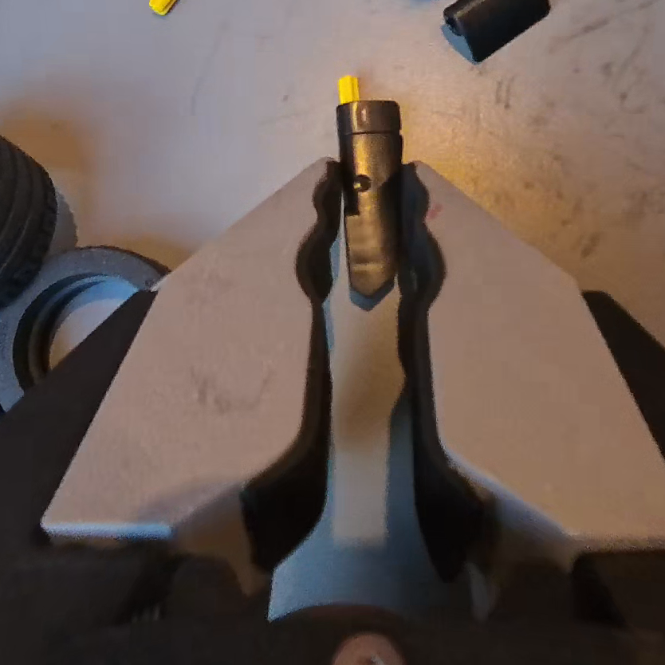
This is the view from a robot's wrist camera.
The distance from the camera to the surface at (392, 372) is 14.9 cm.
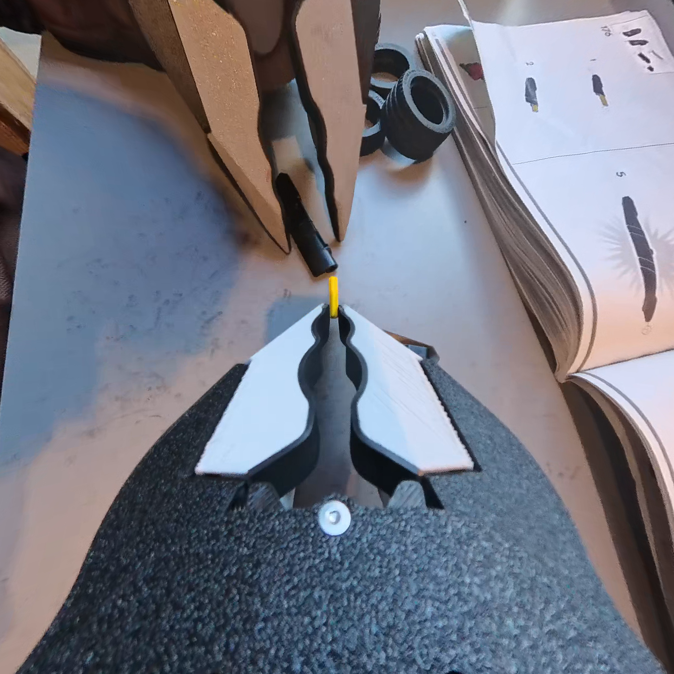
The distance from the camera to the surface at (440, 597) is 4.3 cm.
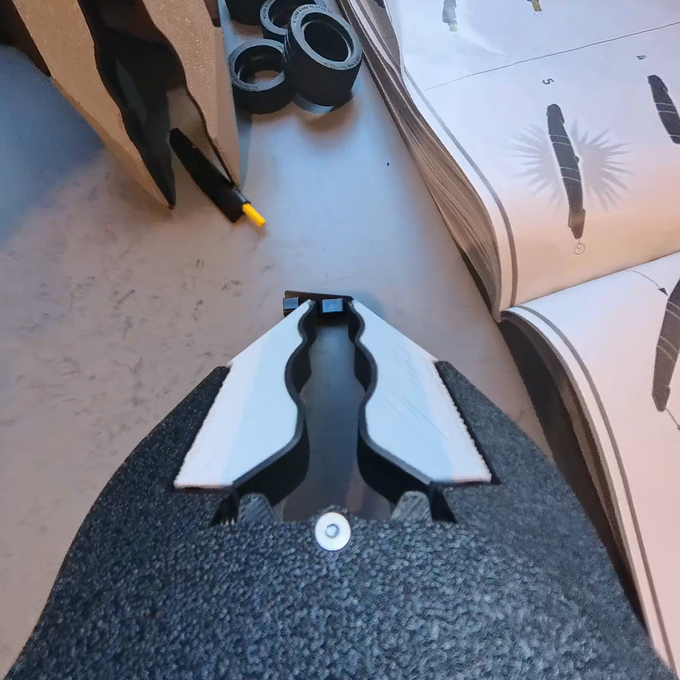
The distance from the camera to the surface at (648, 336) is 12.2 cm.
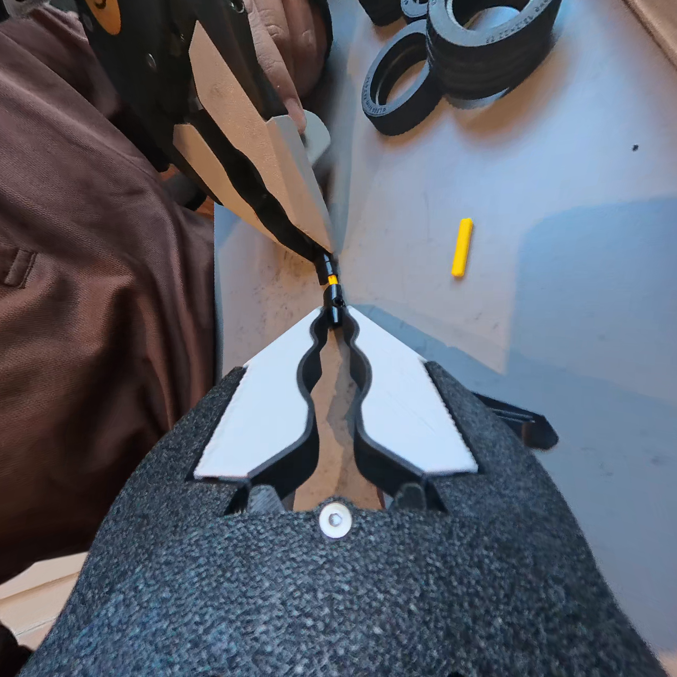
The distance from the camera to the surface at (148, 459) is 6.6 cm.
